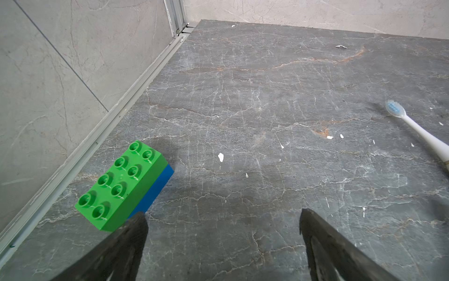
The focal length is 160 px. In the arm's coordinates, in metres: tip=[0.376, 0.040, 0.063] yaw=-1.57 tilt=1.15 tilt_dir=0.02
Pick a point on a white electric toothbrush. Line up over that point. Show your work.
White electric toothbrush: at (396, 110)
Spot straight below the gripper: (226, 236)
Gap right in the image ~ 0.199 m
Gap up in the image ~ 0.114 m
Image right, in the arm's axes = (cos(yaw), sin(yaw)) = (cos(-1.57), sin(-1.57)) = (0.001, -1.000)
Image up, in the arm's axes = (-sin(yaw), cos(yaw)) = (1.000, 0.001)
Move = gap right * image right + gap up * image up = 0.199 * (0.001, -1.000) + 0.114 * (1.000, 0.001) = (0.114, -0.199) m
New position = tip + move = (0.376, 0.040) + (0.114, -0.199) = (0.490, -0.159) m
Length of the move = sqrt(0.114**2 + (-0.199)**2) = 0.229 m
Lined up before the move (within 0.02 m)? 0.229 >= 0.02, so no
